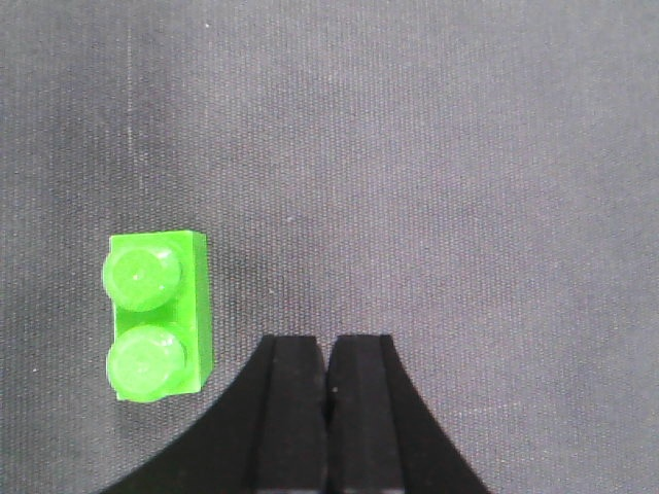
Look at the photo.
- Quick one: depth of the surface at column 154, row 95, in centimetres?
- 23.7 centimetres
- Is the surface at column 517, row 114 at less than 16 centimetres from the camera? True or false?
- False
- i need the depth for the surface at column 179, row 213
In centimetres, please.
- 23.6 centimetres
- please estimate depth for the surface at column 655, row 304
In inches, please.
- 9.5 inches
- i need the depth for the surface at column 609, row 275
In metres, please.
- 0.241 metres
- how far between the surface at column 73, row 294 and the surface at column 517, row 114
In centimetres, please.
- 22.2 centimetres
